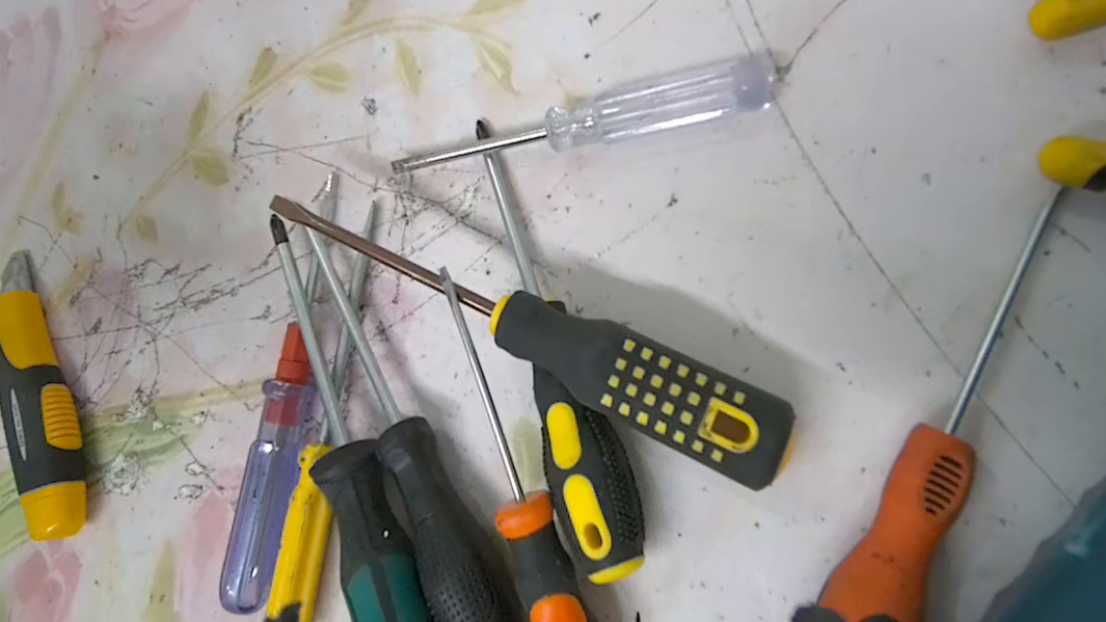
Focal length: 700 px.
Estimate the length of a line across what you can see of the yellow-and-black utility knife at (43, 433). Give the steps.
Physical size: about 15.0 cm
Edges: (10, 263), (64, 538)
Size in the image = sqrt((64 - 10)^2 + (538 - 263)^2) = 280 px
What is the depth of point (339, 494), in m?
0.252
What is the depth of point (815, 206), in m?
0.218
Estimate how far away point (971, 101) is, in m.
0.204
